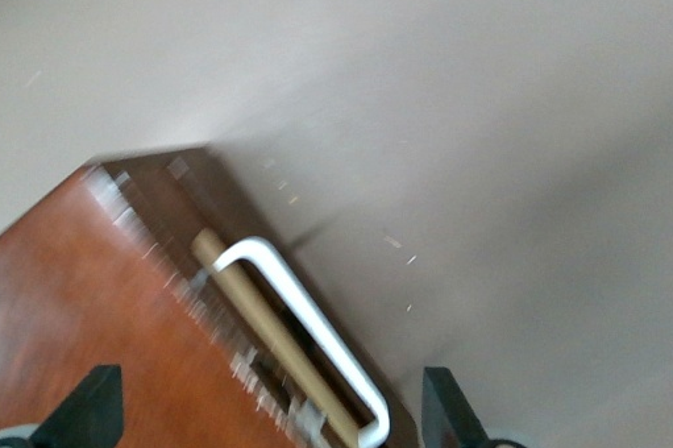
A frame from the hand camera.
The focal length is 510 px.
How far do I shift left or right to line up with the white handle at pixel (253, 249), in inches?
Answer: 1.0 in to the left
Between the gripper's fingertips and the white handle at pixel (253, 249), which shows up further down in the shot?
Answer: the gripper's fingertips
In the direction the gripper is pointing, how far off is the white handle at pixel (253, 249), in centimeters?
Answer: 17.3 cm
